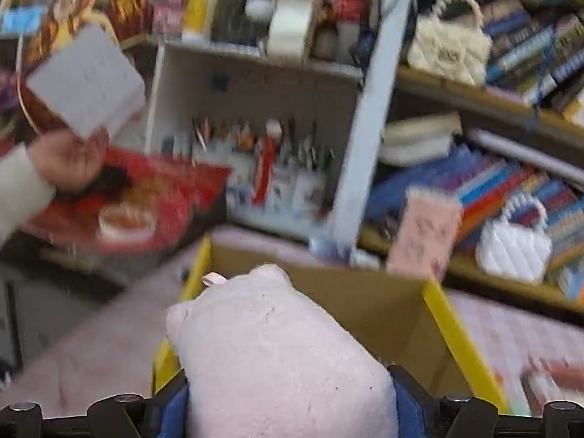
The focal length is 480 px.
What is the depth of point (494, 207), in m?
0.79
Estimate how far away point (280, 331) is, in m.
0.13
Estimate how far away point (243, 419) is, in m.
0.11
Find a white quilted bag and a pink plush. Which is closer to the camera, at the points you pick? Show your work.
White quilted bag: pixel (512, 250), depth ≈ 74.8 cm
Pink plush: pixel (292, 412), depth ≈ 11.1 cm
Compare the depths: 11.1 < 74.8
Answer: pink plush
